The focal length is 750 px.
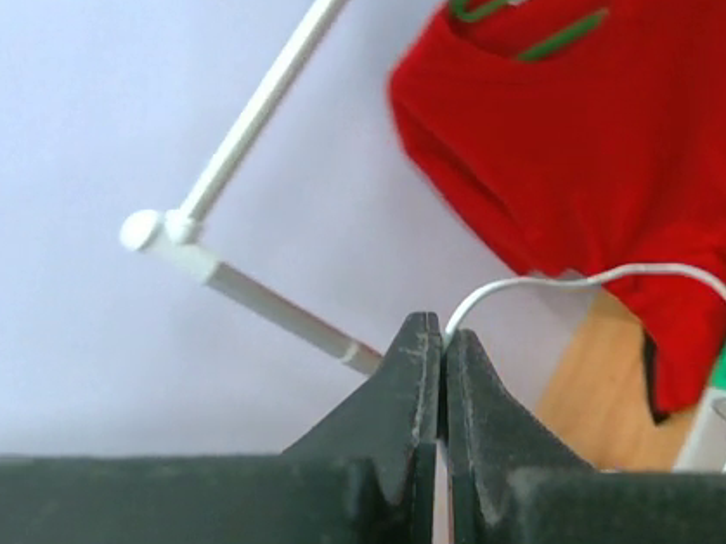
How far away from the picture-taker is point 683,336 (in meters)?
0.759

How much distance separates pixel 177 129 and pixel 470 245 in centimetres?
35.0

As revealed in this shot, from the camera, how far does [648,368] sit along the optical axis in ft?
2.654

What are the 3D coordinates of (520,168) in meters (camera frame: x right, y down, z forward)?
(0.171, -0.111, 0.792)

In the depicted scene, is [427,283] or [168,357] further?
[427,283]

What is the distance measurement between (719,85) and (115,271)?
59.2 cm

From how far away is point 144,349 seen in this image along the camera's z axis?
0.728 m

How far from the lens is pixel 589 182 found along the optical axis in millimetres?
798

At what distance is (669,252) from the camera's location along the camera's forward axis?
2.649 ft

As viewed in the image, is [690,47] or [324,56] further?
[324,56]

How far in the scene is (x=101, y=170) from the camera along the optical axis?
692 mm

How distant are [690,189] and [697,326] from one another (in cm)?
15.3

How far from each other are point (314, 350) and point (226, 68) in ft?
0.978

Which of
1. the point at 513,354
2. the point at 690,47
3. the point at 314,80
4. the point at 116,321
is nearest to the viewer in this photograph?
the point at 690,47

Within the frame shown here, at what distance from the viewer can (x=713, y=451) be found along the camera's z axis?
2.136 ft

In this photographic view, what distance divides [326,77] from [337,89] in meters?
0.016

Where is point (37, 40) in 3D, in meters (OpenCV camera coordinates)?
(-0.273, -0.196, 0.657)

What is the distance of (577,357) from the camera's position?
92.3 cm

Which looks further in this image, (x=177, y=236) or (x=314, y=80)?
(x=314, y=80)

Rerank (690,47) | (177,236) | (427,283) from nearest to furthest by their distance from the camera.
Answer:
(177,236) < (690,47) < (427,283)

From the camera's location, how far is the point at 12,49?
65.0 centimetres

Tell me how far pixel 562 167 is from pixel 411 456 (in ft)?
2.466

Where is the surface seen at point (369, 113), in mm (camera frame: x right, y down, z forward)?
(9, -168, 792)
